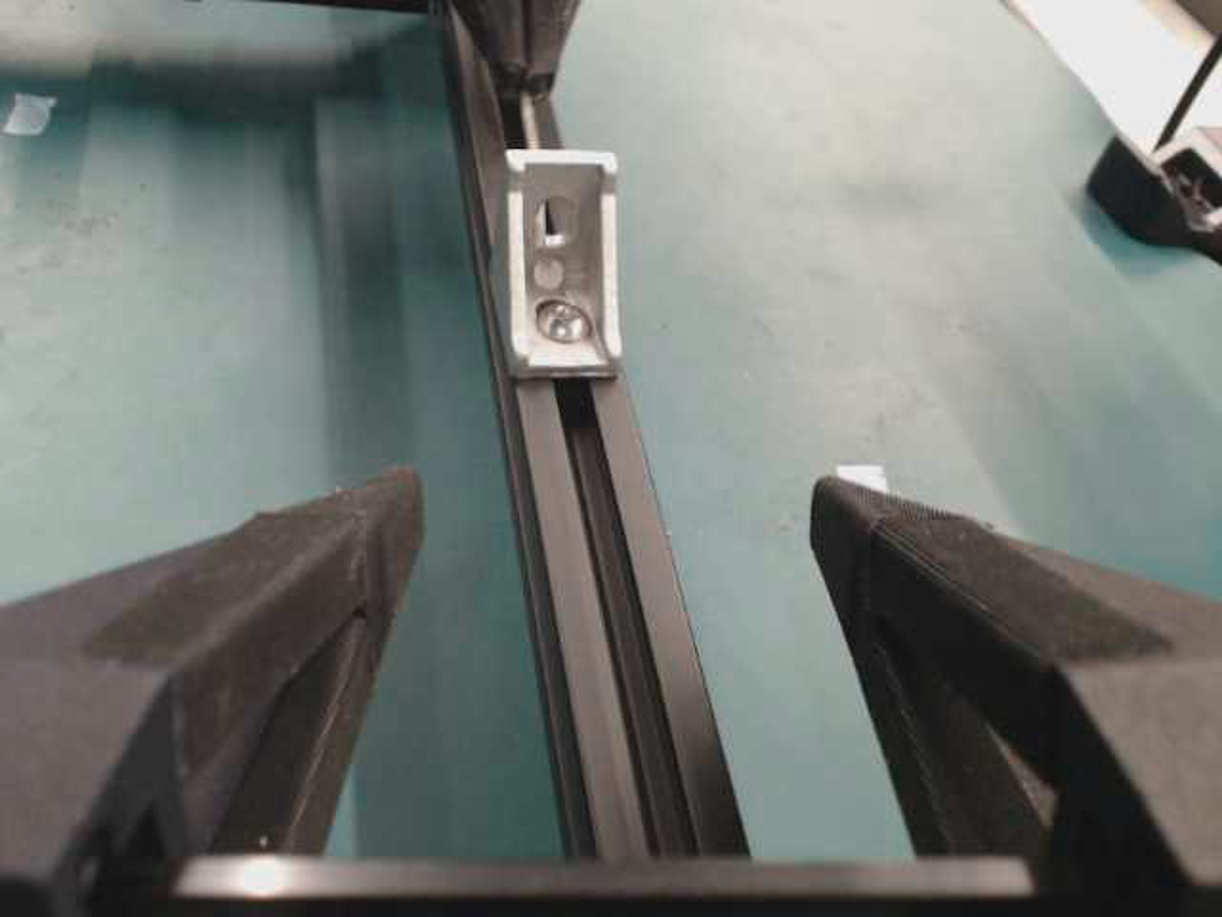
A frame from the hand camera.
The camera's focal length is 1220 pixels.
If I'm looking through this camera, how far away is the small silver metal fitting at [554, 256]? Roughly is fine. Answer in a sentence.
It's roughly 0.21 metres from the lens.

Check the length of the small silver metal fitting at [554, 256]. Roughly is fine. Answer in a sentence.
I make the small silver metal fitting at [554, 256] about 0.04 metres.

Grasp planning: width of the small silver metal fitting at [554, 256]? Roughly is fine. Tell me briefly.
The small silver metal fitting at [554, 256]: about 0.02 metres.

